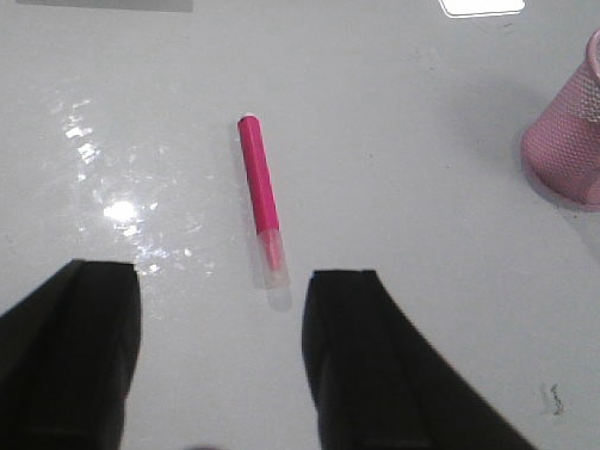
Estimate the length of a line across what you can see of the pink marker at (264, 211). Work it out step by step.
Actual size ≈ 12.4 cm
Edges: (247, 114), (278, 285)
Apparent size = √((278 - 247)² + (285 - 114)²) = 174 px
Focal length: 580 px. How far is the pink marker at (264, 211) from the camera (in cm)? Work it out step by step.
Distance = focal length × actual size / apparent size = 580 × 12.4 / 174 = 41.3 cm
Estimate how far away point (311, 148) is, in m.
0.428
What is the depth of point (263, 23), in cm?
49.8
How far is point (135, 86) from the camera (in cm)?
45.4
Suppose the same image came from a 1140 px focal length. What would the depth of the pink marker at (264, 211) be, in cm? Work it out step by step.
Distance = focal length × actual size / apparent size = 1140 × 12.4 / 174 = 81.2 cm
